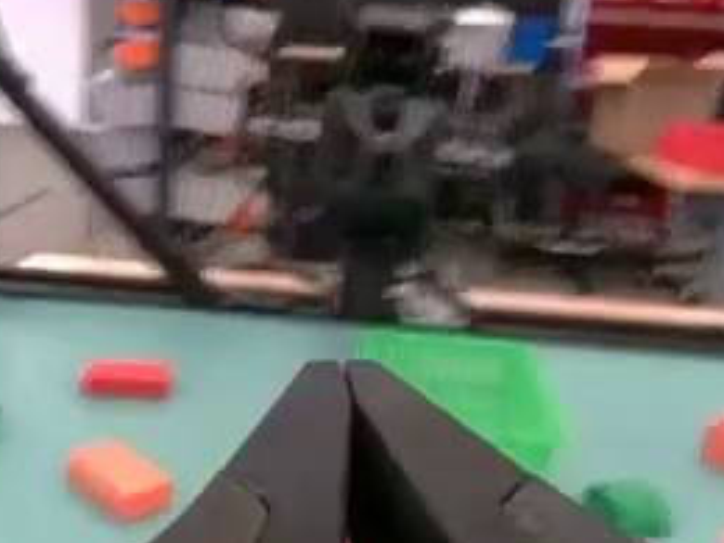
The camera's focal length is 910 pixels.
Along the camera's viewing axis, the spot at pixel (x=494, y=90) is 13 feet out.
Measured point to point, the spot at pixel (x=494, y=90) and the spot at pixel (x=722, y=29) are 3 feet apart.
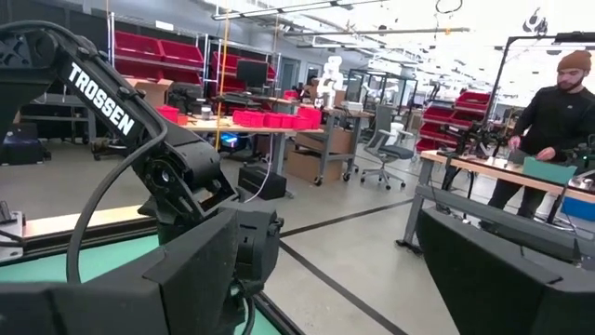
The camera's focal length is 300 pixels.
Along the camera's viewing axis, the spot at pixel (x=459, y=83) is 17 feet out.
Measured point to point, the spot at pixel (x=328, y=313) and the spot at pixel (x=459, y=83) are 16 feet apart.
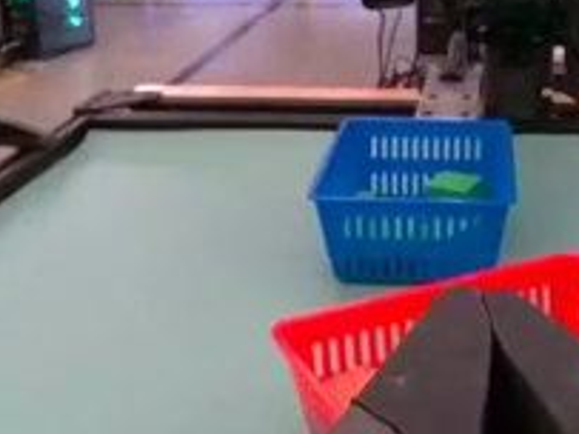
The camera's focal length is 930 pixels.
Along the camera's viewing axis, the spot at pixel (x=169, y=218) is 2 feet out.
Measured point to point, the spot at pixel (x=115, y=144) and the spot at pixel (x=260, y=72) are 11 feet apart.
